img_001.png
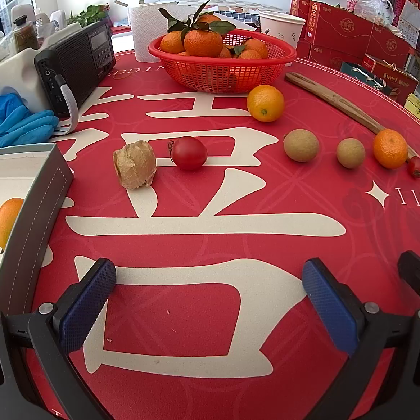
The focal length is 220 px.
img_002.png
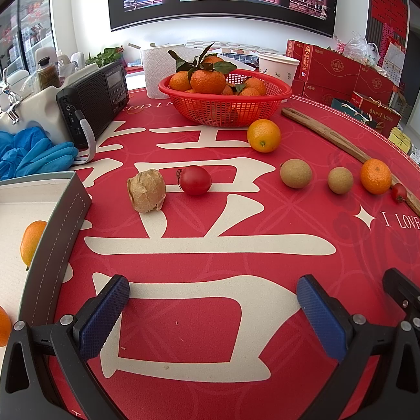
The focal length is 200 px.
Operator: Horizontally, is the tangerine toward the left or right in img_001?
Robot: right
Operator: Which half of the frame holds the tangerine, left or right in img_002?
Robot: right
